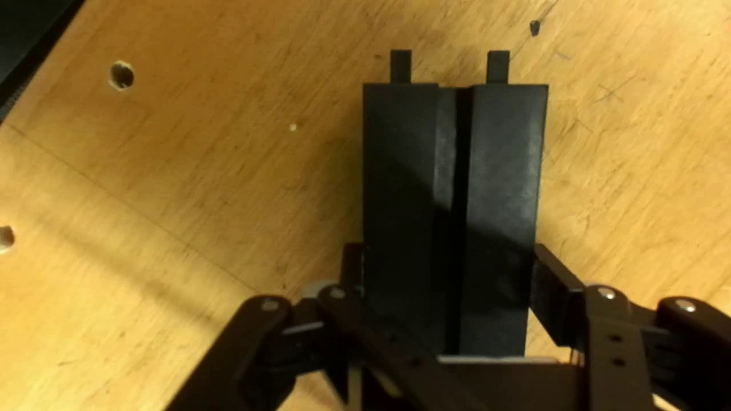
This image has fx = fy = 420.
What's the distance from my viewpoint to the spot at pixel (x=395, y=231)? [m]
about 0.151 m
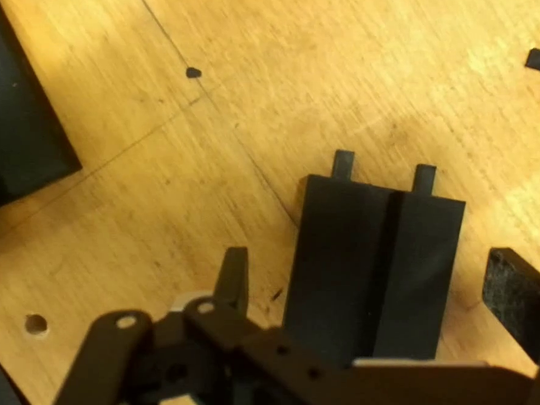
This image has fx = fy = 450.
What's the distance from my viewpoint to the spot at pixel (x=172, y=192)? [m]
about 0.193 m
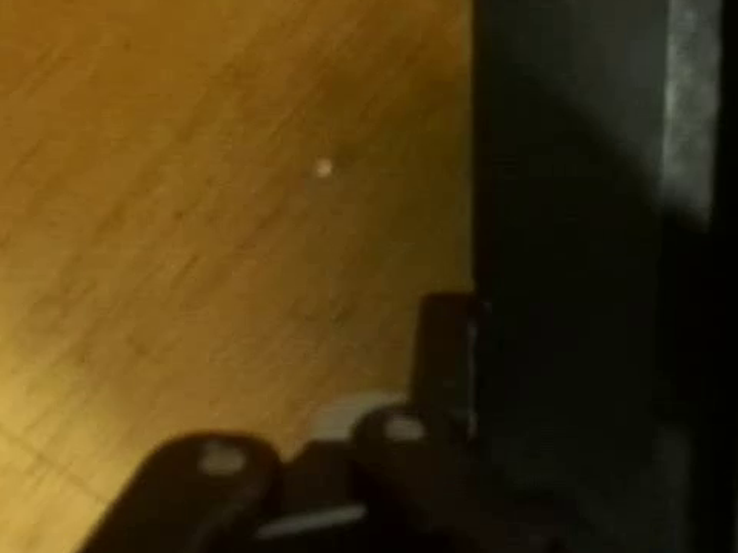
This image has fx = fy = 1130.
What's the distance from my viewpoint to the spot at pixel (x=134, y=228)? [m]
about 0.185 m
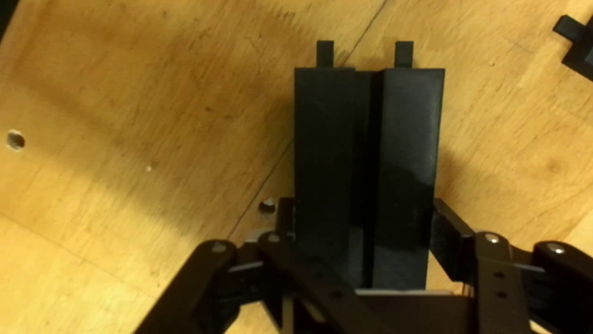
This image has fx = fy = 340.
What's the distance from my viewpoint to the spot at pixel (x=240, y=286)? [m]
about 0.114 m
